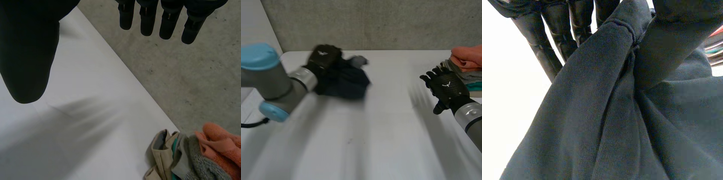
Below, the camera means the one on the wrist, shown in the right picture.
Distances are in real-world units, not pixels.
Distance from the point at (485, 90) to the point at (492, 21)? 0.229 m
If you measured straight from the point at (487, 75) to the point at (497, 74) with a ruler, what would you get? 0.027 m
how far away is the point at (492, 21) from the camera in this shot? 0.481 m
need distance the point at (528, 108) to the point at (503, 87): 0.104 m
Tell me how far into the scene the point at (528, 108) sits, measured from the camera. 0.516 m
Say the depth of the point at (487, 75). 0.466 m
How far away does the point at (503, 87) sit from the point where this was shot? 0.485 m
